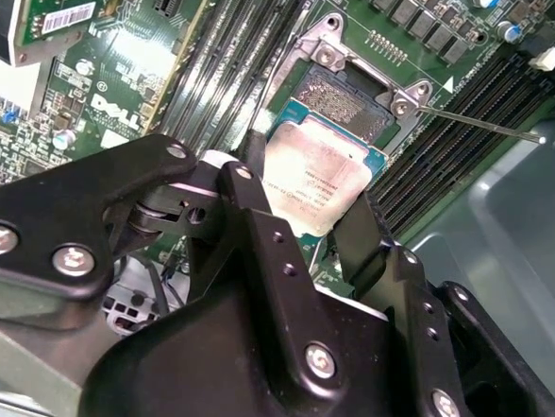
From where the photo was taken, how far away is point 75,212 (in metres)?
0.072

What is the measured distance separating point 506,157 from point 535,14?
2.83 inches

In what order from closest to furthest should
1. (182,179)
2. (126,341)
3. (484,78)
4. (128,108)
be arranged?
(126,341) < (182,179) < (484,78) < (128,108)

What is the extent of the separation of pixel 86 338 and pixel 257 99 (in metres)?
0.151

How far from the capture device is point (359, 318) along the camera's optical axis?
9.1 centimetres

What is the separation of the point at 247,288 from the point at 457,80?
161 mm

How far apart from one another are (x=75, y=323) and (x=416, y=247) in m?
0.212

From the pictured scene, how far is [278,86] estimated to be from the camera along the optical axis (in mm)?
187

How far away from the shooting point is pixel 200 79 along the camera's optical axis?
18.6 cm

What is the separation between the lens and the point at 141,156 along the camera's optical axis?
0.098 m

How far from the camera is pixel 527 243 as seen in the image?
0.565 feet

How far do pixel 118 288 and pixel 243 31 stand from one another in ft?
0.736

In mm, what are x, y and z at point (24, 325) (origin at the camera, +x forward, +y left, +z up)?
(61, 41, -19)

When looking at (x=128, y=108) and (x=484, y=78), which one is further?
(x=128, y=108)

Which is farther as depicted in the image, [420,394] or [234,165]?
[234,165]

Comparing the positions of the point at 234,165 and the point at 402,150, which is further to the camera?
the point at 402,150

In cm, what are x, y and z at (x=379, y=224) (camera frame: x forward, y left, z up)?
(13.8, -3.8, -0.6)

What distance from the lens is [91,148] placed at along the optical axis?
0.214 meters

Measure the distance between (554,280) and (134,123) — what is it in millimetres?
214

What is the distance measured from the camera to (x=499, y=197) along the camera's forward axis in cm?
19.9

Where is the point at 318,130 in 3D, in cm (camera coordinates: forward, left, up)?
(14.4, -1.6, 3.0)

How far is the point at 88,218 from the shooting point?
2.85 inches

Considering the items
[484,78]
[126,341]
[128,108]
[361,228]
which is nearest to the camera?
[126,341]
